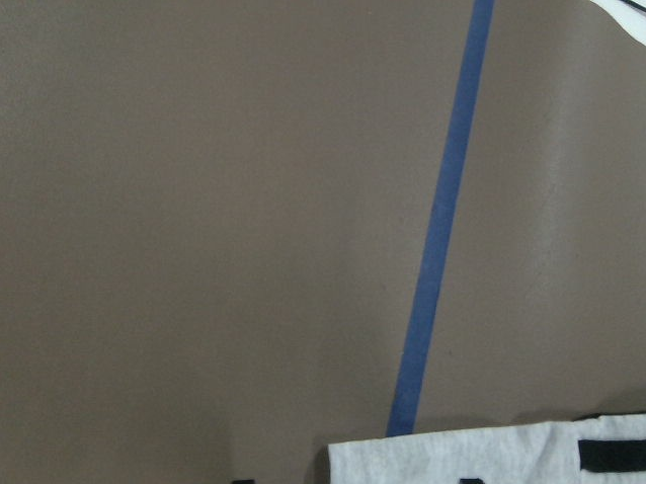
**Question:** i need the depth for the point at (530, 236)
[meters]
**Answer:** 0.211 meters

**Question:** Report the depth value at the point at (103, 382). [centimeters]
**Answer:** 16.1 centimeters

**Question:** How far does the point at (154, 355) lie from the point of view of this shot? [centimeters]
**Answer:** 16.7 centimeters

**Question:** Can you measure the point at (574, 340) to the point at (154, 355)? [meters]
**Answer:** 0.171 meters

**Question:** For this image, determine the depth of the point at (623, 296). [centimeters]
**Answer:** 21.2 centimeters

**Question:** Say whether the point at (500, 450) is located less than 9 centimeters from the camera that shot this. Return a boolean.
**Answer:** False

